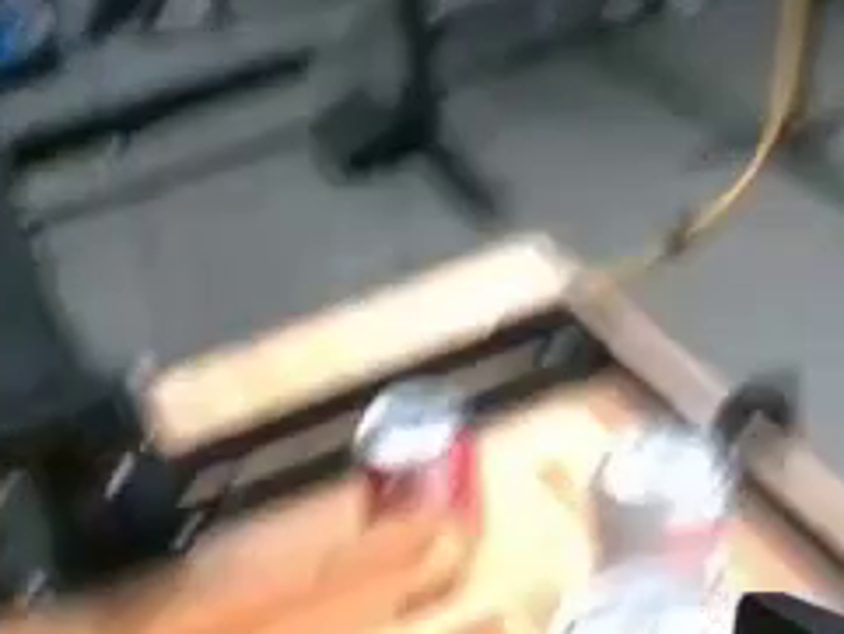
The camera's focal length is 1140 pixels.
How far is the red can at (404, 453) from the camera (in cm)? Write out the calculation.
Real span ≈ 6.2 cm
Endpoints: (355, 453), (474, 453)
Span in pixels = 474 − 355 = 119 px
Depth = focal length × real span ÷ span in pixels = 1140 × 6.2 ÷ 119 = 59.4 cm
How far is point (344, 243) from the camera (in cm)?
262.1
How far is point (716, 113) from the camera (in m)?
2.742
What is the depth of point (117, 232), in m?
2.879
